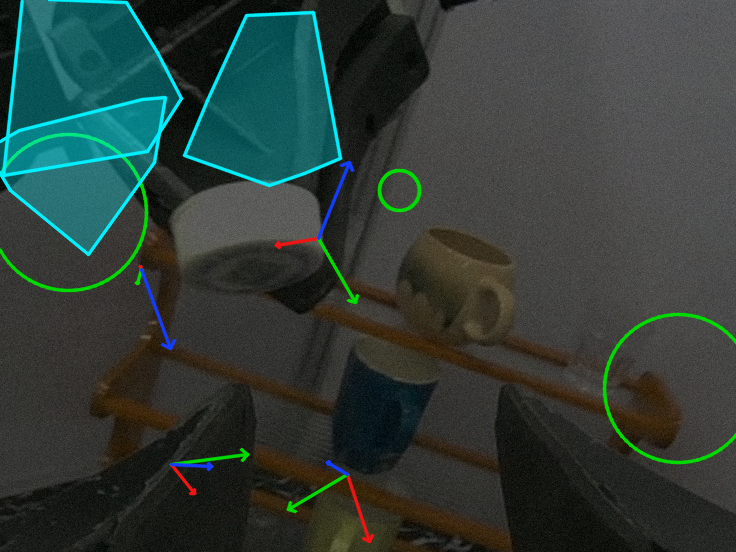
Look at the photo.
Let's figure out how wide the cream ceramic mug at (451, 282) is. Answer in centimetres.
Around 10 cm across.
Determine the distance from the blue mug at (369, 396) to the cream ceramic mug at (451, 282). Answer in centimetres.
Around 12 cm.
